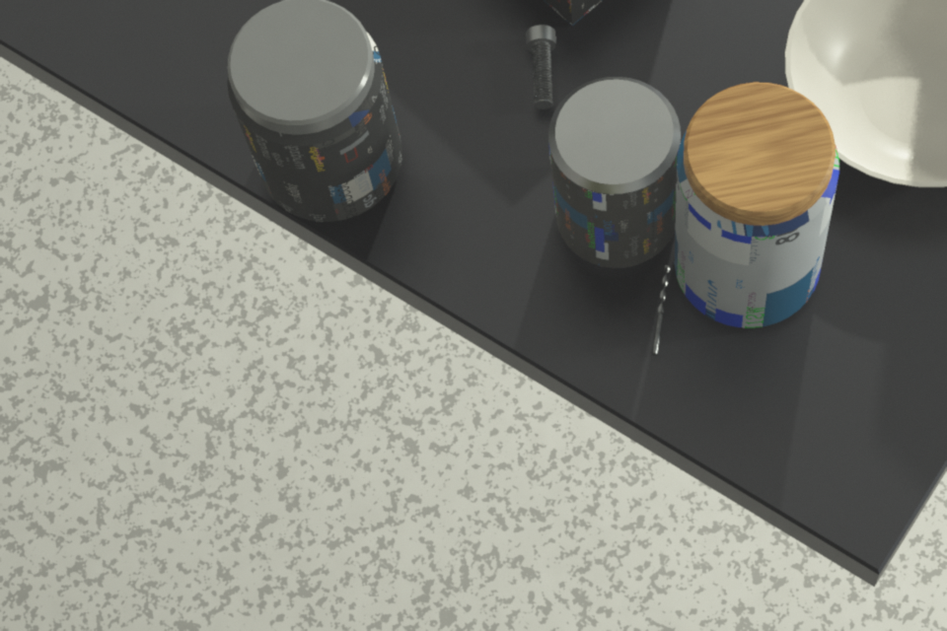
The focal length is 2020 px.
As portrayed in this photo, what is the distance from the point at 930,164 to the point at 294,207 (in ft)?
1.263

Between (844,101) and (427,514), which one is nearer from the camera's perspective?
(844,101)

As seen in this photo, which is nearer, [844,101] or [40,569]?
[844,101]

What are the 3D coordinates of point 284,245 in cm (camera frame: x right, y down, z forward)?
(-19.3, -7.1, 206.7)

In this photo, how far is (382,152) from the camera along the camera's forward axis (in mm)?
1201

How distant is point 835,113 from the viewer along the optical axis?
123.4cm

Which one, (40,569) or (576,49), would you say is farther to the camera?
(40,569)

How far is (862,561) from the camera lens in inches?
44.79

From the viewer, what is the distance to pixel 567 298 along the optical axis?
1.213 metres

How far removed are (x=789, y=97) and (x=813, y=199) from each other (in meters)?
0.060

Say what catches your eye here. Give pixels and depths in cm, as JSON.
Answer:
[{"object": "can", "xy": [615, 171], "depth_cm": 112.1}]

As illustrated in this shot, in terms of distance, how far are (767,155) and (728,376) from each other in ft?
0.552

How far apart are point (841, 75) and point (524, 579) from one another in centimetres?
79.5

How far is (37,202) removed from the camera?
2.110 metres

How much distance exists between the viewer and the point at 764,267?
111.0 cm

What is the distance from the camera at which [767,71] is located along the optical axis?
1.261 metres

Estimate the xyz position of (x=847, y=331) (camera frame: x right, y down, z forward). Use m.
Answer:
(0.220, 0.010, 1.190)

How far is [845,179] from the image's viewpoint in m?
1.228
